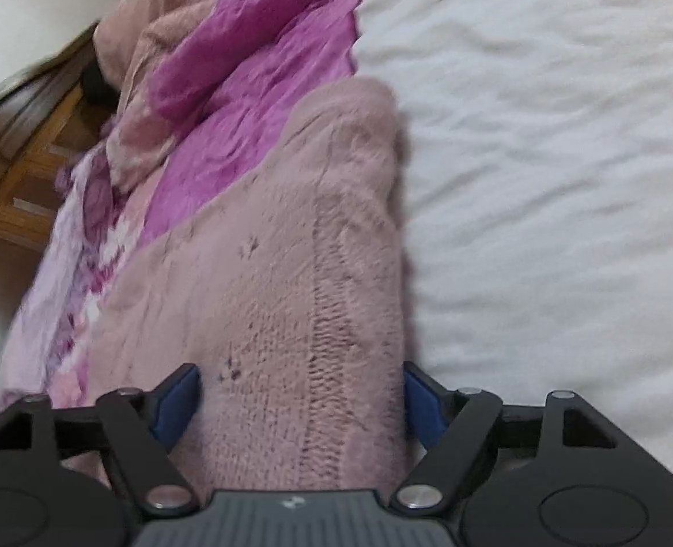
<question>Quick one: depth of the spot at column 100, row 34? Report lengths in inches. Roughly is fine.</question>
<answer>41 inches</answer>
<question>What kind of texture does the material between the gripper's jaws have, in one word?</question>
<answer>Knitted</answer>
<question>Which object has the greater depth, the spot at column 114, row 43 or the spot at column 282, row 370?</question>
<answer>the spot at column 114, row 43</answer>
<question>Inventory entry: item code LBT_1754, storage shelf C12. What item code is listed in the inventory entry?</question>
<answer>The item code listed is LBT_1754.</answer>
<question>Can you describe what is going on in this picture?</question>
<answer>A dusty-pink piece of fabric sits between the open jaws of a black gripper with blue inner pads. Rumpled magenta, lavender and patterned cloth is heaped on the left, and a wrinkled white cloth covers the right side. Part of some brown wooden furniture shows in the upper left.</answer>
<question>Is the point @ column 242, row 48 out past 30 inches from the camera? Return a boolean.</question>
<answer>false</answer>
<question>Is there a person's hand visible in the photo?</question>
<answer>No, there is no person's hand in view.</answer>
<question>Checking: how far is the white sheet @ column 576, row 145 from my camera right now? Report lengths in inches. Roughly is fine.</question>
<answer>5 inches</answer>
